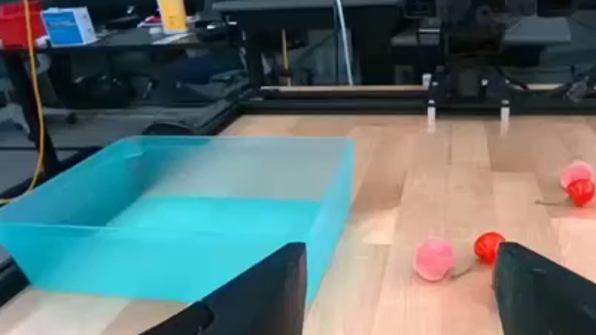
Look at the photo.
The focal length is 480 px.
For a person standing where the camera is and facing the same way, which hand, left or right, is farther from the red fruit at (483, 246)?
left
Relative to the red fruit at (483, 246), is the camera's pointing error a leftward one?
yes
